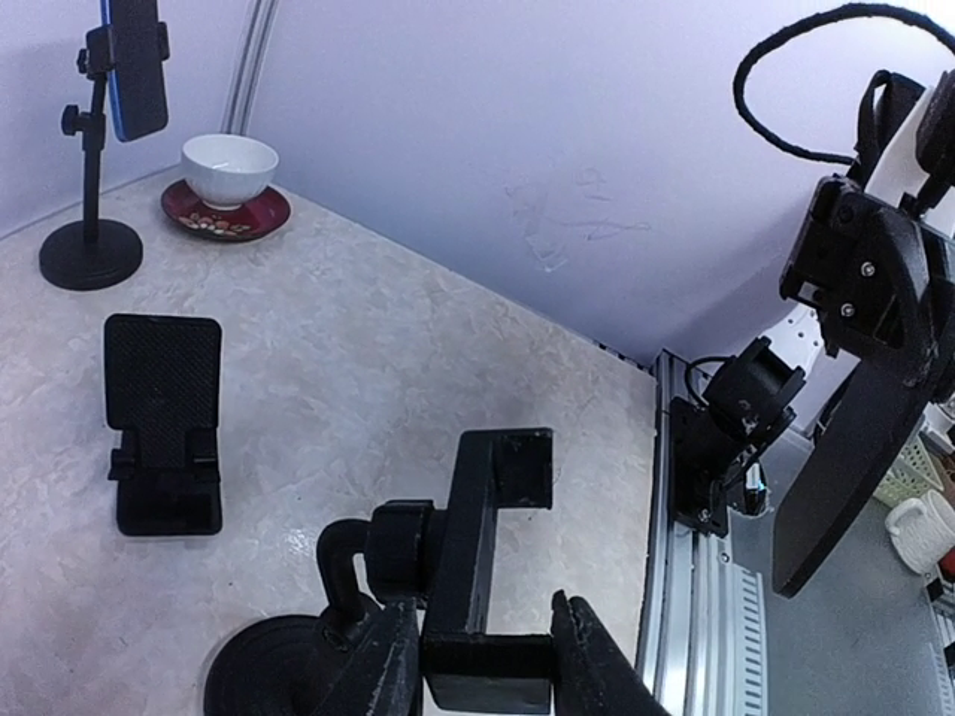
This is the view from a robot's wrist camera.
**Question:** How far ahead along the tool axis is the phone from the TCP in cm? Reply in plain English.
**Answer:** Looks like 31.3 cm.

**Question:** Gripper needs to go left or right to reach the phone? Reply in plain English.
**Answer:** Should be left.

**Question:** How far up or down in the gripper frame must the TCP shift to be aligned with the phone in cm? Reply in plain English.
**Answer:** Shift 14.3 cm up to line up.

